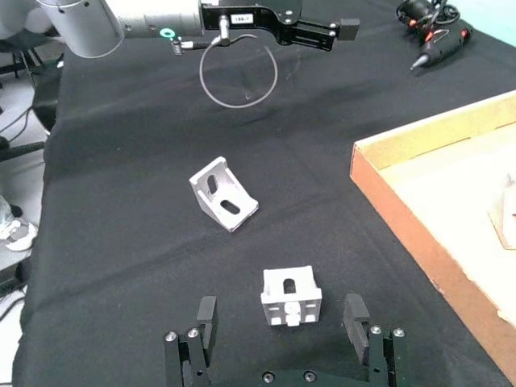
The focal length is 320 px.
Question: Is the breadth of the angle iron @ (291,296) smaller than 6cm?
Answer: yes

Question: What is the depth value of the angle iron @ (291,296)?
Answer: 7.2in

